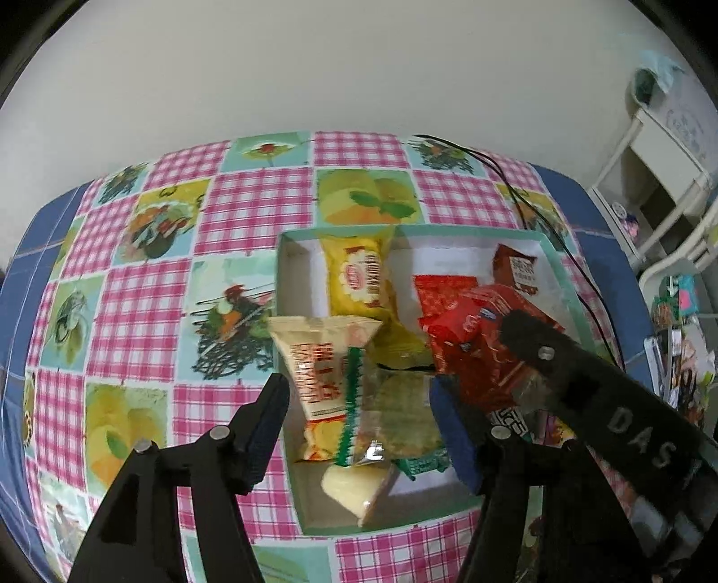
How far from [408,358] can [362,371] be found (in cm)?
5.4

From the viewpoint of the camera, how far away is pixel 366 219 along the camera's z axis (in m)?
0.267

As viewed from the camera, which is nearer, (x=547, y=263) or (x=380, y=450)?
(x=380, y=450)

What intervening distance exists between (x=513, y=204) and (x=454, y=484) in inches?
13.25

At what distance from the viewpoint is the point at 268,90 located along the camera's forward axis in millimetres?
270

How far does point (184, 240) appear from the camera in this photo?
0.788 ft

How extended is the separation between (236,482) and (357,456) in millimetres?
83

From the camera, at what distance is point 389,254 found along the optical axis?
252mm

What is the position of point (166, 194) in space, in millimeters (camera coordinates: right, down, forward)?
(-241, -143, 264)

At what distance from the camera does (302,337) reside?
15.2 cm

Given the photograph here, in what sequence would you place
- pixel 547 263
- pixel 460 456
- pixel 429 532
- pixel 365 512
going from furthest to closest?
pixel 547 263 → pixel 429 532 → pixel 365 512 → pixel 460 456

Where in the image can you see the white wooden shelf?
[664,147]

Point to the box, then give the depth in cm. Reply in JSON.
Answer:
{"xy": [559, 268], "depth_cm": 24.5}

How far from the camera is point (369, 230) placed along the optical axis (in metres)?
0.229

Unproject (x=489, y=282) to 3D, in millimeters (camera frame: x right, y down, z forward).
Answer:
(130, -25, 249)

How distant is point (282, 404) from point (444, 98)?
42.9cm

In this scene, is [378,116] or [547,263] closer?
[547,263]

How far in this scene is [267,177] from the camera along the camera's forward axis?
0.282 m

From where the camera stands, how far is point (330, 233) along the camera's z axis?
226 mm
